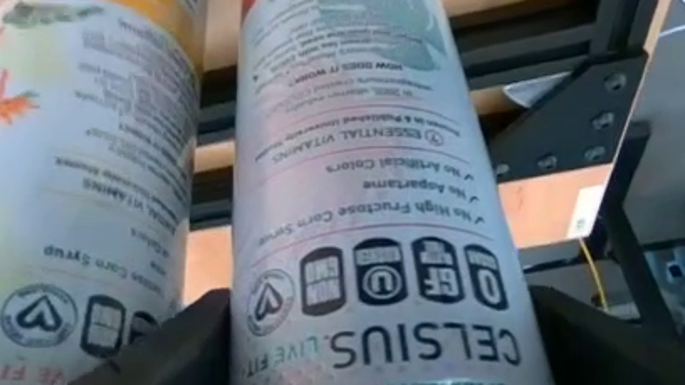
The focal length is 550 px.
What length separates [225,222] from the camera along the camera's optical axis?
0.268 metres

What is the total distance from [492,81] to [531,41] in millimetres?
19

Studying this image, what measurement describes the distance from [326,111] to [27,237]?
0.057m

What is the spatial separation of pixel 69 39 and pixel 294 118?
0.056 meters

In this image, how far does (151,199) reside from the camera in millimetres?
112

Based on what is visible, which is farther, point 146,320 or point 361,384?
point 146,320

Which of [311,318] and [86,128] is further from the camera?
[86,128]

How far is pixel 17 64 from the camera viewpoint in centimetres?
11.4

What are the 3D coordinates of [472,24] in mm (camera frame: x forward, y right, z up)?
(198, 46, 59)

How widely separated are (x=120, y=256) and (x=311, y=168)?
39 millimetres

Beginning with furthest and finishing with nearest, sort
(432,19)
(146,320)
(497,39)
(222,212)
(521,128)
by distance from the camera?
(222,212)
(521,128)
(497,39)
(432,19)
(146,320)

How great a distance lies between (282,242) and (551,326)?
53mm

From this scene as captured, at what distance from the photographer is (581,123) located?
222 mm

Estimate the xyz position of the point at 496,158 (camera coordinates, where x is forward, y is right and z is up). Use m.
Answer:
(0.232, 0.064, 0.014)

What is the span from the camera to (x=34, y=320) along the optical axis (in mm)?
86

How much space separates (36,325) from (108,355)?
0.012 meters

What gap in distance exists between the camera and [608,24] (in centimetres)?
19.1

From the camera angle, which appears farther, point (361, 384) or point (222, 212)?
point (222, 212)

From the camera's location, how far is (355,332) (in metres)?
0.079

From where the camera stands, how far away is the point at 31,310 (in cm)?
8.6

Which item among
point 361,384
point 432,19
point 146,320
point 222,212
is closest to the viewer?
point 361,384

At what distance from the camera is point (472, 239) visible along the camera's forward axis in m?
0.091

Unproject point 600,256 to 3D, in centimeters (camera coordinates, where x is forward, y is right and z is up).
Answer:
(192.7, 90.2, -22.6)
